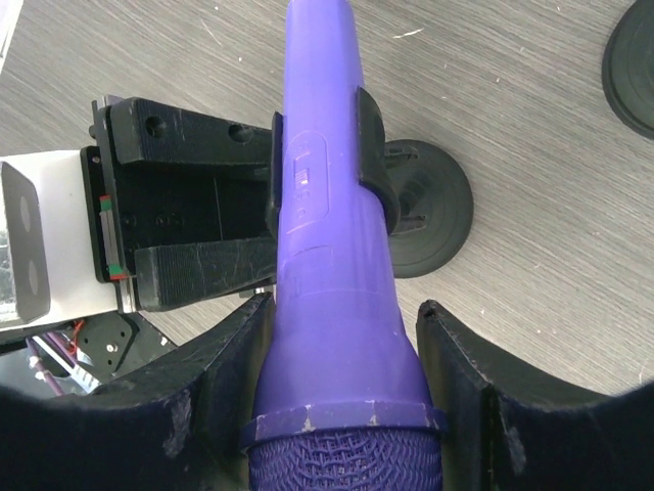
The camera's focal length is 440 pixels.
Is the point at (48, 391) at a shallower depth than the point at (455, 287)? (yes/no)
no
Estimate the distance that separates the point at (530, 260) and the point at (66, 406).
about 34.4 centimeters
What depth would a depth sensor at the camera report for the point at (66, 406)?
about 4.4 centimeters
